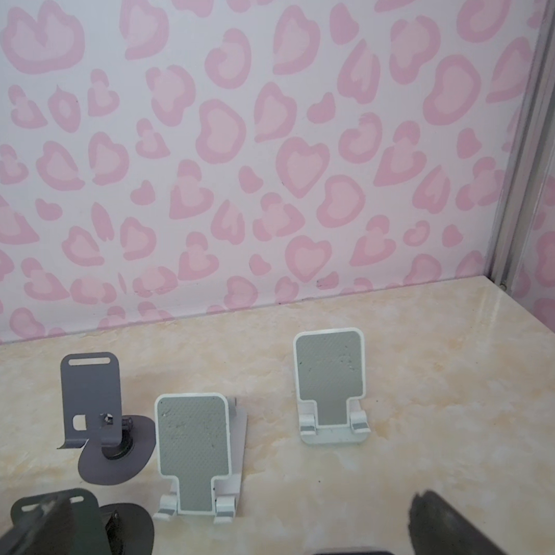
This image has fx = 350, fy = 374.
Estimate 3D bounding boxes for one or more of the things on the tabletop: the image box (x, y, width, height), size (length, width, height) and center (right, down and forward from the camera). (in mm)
- white phone stand: [154, 393, 93, 130]; [105, 70, 89]; [-66, 139, 303] mm
- white phone stand: [294, 328, 77, 116]; [65, 50, 94]; [51, 105, 338] mm

